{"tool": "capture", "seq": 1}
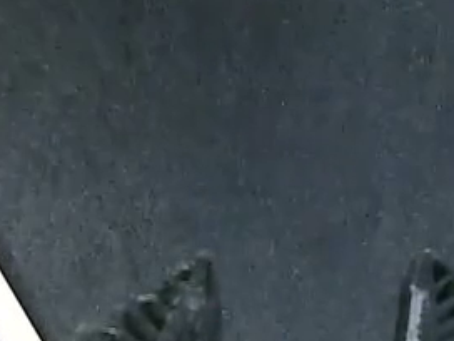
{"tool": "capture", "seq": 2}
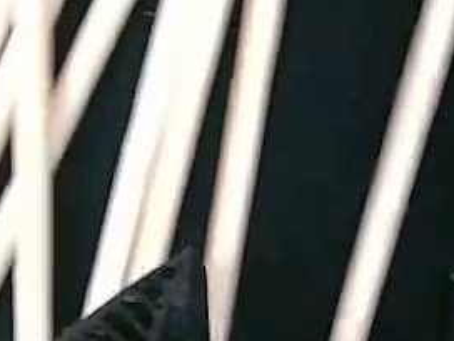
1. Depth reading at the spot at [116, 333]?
0.110 m
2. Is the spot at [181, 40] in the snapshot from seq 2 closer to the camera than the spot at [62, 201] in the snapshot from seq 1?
Yes
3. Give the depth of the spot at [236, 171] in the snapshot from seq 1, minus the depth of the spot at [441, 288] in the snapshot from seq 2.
0.100 m
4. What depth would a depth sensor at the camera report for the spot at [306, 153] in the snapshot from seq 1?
0.247 m
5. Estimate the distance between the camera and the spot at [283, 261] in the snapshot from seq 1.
0.253 m
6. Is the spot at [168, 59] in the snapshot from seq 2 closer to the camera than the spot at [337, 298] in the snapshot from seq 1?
Yes
